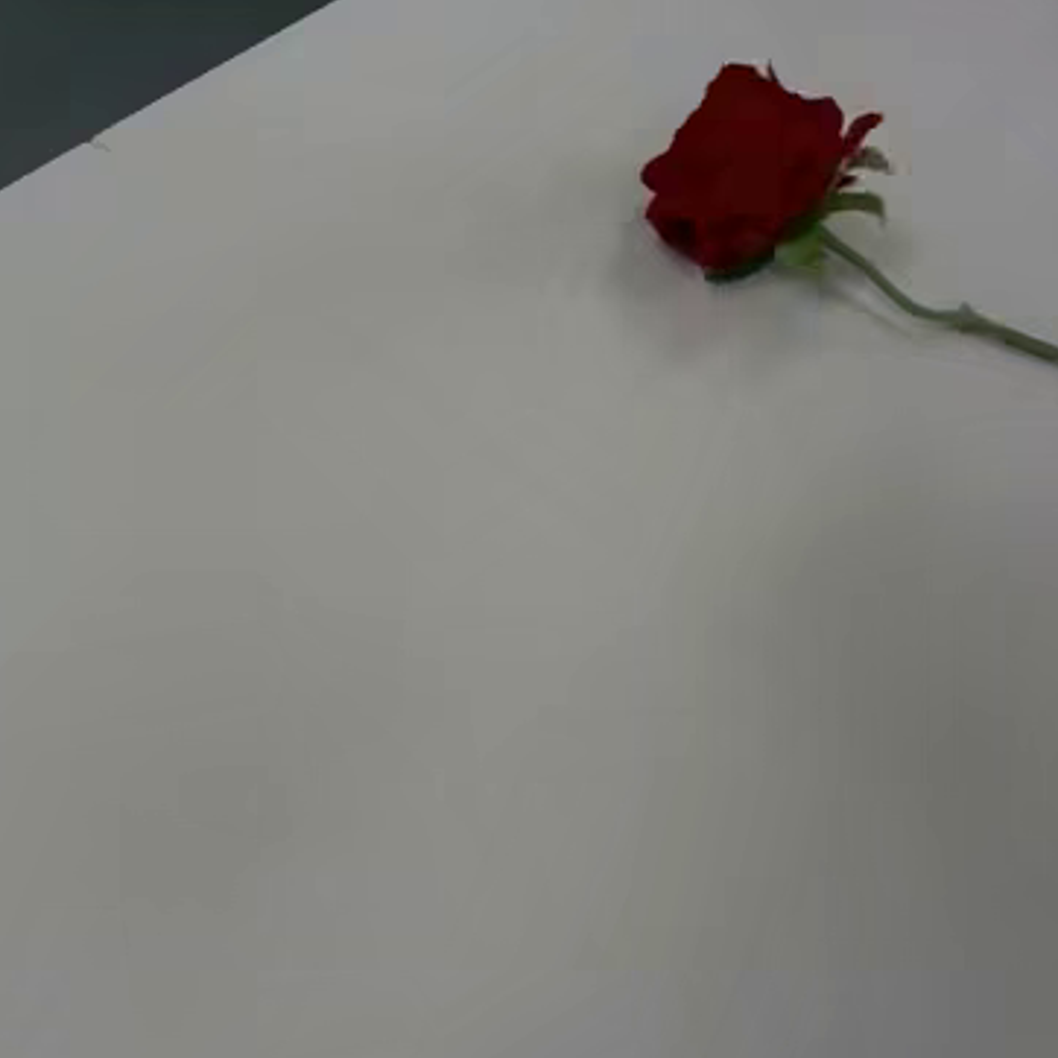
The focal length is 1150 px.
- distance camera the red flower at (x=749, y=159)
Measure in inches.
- 18 inches
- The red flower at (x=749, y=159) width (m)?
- 0.06 metres
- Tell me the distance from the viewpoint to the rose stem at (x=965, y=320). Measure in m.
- 0.47 metres
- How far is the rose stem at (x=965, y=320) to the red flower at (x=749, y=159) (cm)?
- 11 centimetres
